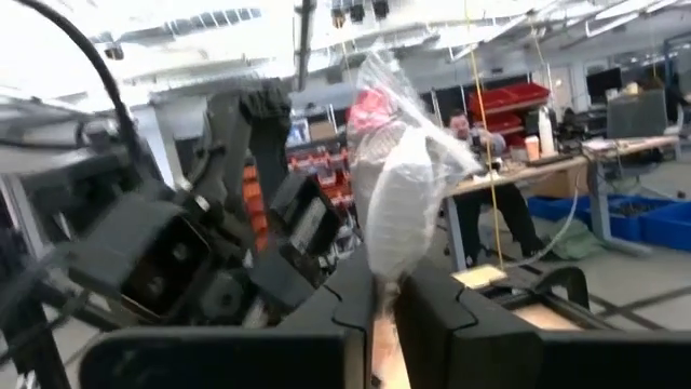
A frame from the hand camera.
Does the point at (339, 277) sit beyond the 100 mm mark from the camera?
No.
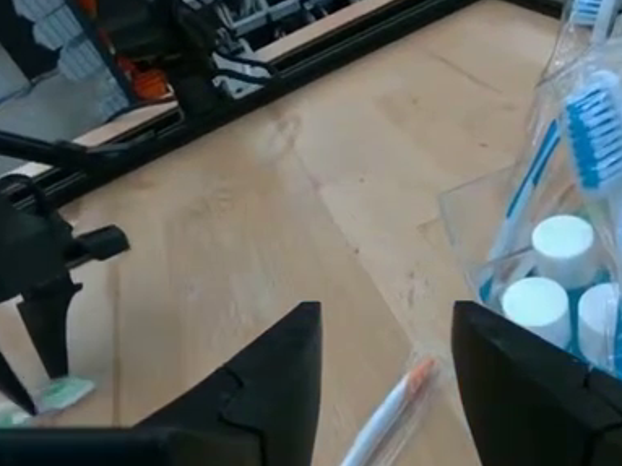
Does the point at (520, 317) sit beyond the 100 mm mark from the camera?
Yes.
